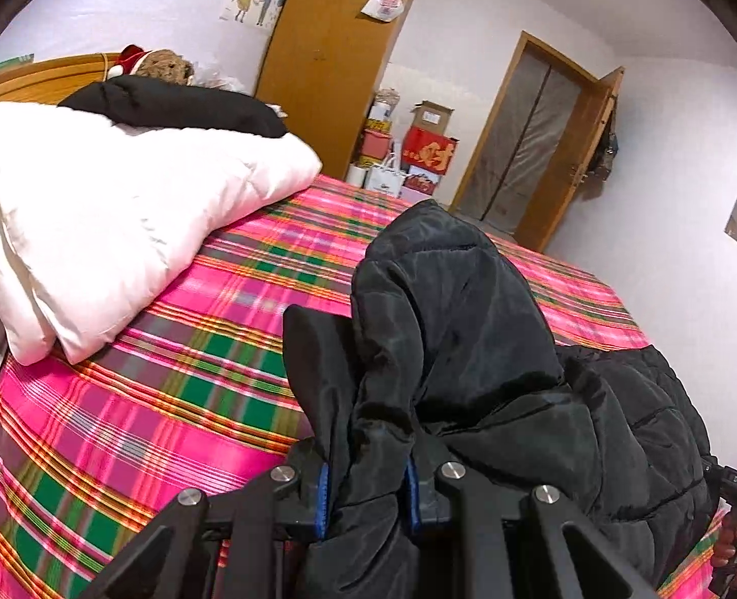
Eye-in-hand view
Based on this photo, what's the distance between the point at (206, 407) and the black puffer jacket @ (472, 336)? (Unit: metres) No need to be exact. The distance is about 0.3 m.
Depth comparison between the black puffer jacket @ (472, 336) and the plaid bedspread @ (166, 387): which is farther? I'd go with the plaid bedspread.
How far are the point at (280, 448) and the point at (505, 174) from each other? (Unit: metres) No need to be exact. About 3.1 m.
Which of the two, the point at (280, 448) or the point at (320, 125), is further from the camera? The point at (320, 125) is the farther one.
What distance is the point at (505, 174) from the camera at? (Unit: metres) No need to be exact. 2.7 m, roughly.
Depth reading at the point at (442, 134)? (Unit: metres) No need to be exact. The depth is 2.3 m.
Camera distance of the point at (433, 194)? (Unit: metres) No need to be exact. The depth is 2.6 m.
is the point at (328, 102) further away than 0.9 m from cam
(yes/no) yes
